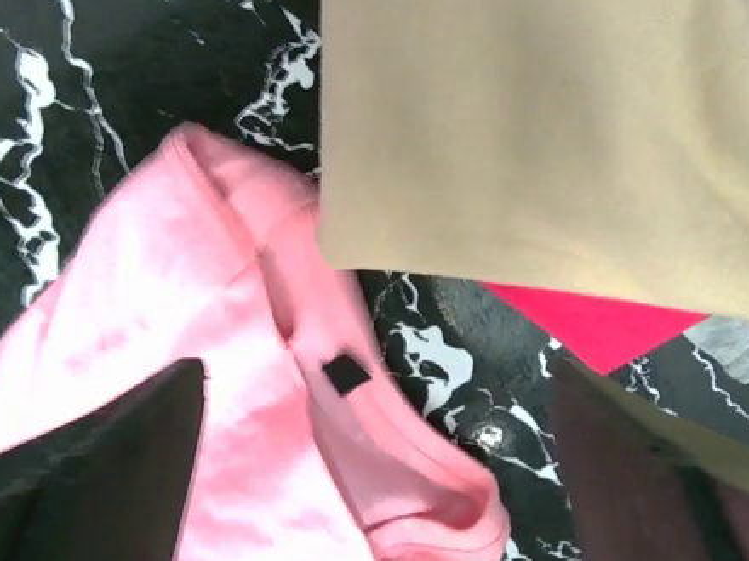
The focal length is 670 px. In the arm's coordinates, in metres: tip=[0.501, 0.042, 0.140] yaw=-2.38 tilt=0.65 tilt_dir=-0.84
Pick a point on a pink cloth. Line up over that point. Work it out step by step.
Pink cloth: pixel (346, 532)
Where the gripper would land: (371, 267)
Error right in the image ≈ -0.012 m
Error up in the image ≈ -0.106 m
Image right, in the arm's axes = (cos(yaw), sin(yaw)) = (cos(-2.38), sin(-2.38)) = (-0.724, -0.690)
Image up, in the arm's axes = (-sin(yaw), cos(yaw)) = (0.690, -0.724)
Move = error right × image right + error up × image up = -0.012 × (-0.724, -0.690) + (-0.106) × (0.690, -0.724) = (-0.064, 0.085) m
Target = tip + move = (0.501, 0.042) + (-0.064, 0.085) = (0.437, 0.127) m
Length of the move = √((-0.064)² + 0.085²) = 0.106 m
Lined up before moving (within 0.02 m)? 0.106 ≥ 0.02, so no
